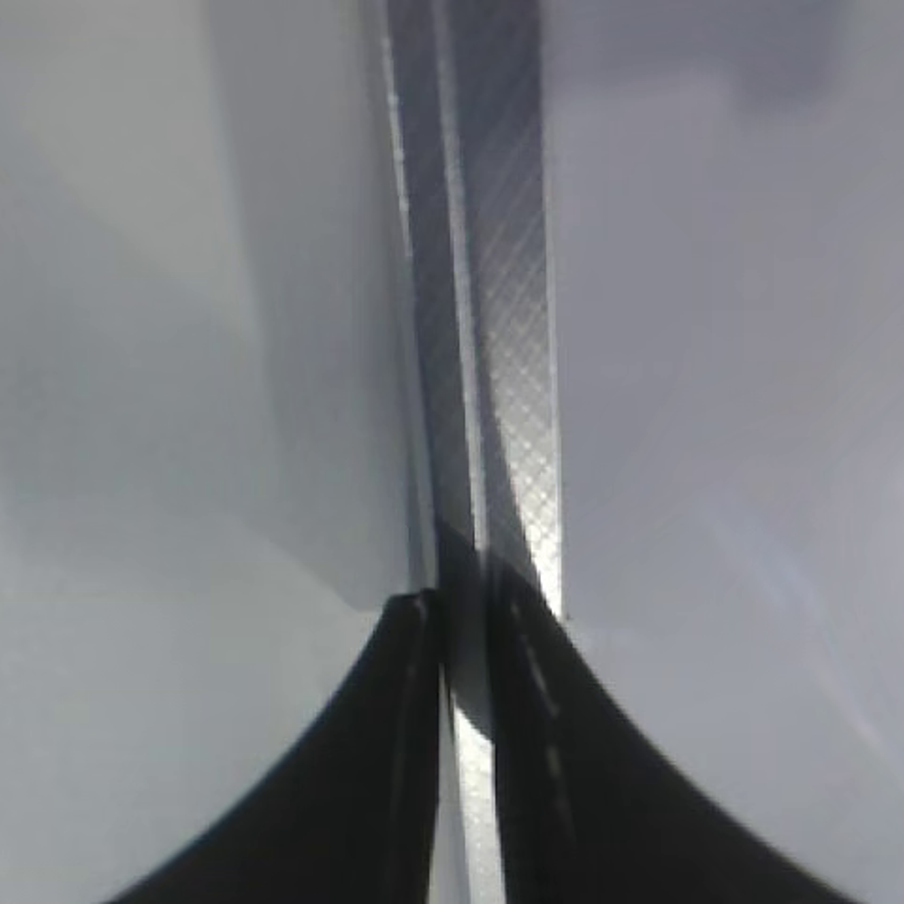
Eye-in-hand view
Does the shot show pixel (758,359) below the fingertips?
No
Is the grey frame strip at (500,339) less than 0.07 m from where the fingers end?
Yes
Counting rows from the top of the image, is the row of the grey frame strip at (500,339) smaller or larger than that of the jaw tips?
Smaller
